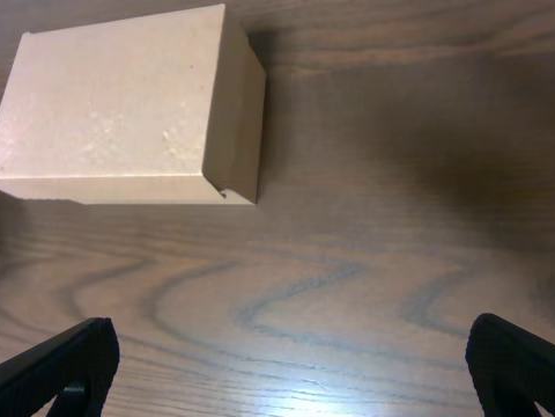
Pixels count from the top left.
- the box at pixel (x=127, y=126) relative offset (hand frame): 115 millimetres to the left, then 13 millimetres up, then 192 millimetres forward
